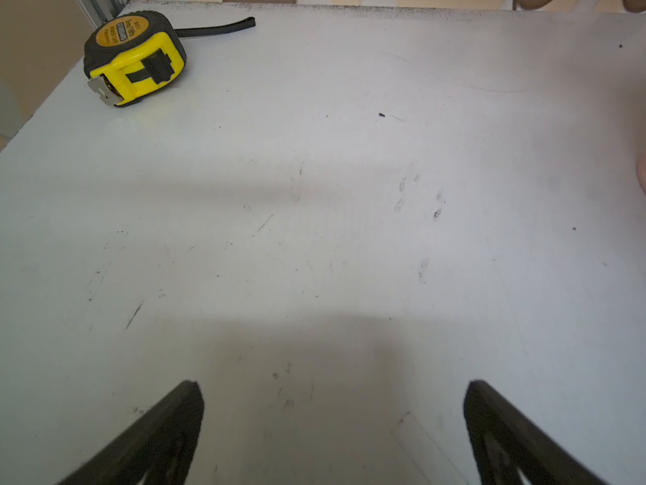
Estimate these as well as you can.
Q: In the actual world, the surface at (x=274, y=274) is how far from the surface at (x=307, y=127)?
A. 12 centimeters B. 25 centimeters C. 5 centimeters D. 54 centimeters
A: A
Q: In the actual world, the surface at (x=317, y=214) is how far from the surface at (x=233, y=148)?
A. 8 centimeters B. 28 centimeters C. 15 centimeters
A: A
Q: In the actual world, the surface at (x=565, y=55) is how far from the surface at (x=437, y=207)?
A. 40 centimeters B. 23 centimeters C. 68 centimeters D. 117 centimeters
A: B
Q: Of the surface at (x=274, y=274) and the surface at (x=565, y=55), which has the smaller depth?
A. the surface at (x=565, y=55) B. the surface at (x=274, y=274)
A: B
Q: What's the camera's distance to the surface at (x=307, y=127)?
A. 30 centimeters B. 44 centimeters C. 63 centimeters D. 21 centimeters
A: D
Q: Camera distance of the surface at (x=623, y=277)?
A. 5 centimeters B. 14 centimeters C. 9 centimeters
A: B
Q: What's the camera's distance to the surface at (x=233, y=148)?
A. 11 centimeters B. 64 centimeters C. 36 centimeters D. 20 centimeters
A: D
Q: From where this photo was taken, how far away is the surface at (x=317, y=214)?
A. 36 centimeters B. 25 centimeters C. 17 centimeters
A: C
